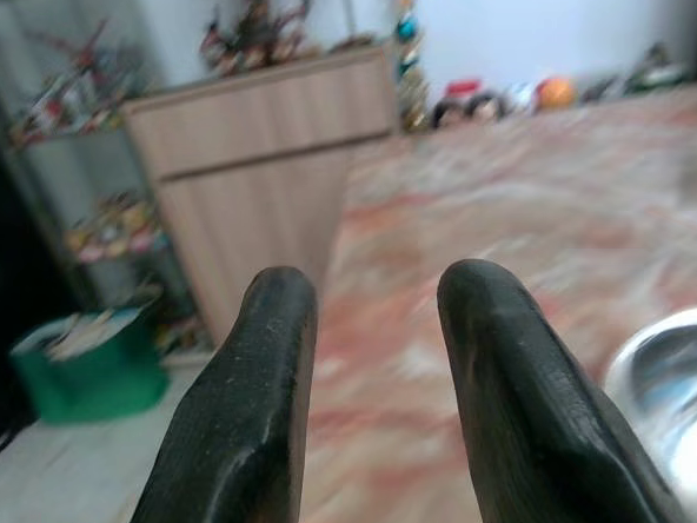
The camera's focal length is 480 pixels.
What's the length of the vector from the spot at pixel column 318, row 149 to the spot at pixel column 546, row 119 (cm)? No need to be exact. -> 47
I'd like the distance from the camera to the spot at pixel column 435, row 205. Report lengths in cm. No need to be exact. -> 59
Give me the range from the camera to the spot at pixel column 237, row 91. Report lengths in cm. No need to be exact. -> 101
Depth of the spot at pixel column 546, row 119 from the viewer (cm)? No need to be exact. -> 89
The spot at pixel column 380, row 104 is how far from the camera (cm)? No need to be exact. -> 101
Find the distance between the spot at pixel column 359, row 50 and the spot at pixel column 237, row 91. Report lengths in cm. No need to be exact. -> 27
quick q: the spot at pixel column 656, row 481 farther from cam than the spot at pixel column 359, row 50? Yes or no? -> No.
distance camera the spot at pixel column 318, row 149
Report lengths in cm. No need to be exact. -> 107
